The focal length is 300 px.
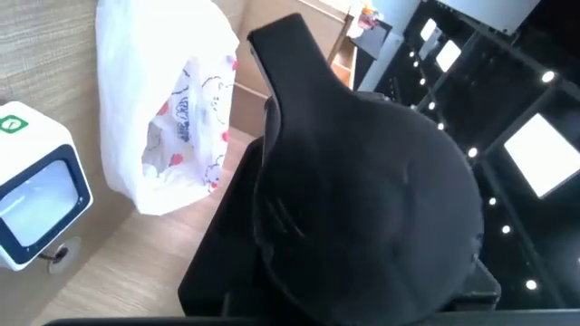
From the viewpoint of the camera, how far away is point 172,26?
301 millimetres

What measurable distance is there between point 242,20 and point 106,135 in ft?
1.767

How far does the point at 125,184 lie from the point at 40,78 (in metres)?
0.161

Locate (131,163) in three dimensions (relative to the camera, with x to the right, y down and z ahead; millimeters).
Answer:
(-192, 2, 360)

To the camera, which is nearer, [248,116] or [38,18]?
[38,18]

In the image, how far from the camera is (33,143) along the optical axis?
0.793ft

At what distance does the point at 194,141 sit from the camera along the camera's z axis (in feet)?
1.749

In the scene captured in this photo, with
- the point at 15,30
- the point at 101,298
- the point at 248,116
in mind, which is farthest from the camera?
the point at 248,116

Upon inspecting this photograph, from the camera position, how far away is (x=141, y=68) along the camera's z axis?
0.310 metres

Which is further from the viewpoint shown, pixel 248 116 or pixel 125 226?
pixel 248 116

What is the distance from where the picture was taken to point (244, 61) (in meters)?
0.825

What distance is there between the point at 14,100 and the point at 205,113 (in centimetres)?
24.8

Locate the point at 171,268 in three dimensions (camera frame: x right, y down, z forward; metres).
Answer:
(-0.225, 0.204, 0.564)

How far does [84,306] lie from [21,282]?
0.349 feet

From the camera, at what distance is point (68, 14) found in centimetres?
27.5

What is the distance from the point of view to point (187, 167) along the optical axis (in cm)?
56.1

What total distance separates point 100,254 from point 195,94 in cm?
34.3

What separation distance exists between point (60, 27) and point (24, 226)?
183 millimetres

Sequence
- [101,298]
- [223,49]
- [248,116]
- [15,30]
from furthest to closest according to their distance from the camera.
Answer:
[248,116], [101,298], [223,49], [15,30]

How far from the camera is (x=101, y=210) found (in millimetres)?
524

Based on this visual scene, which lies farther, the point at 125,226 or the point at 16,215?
the point at 125,226

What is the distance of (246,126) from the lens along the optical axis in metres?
0.917

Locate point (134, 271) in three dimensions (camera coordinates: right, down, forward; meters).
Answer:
(-0.281, 0.199, 0.535)
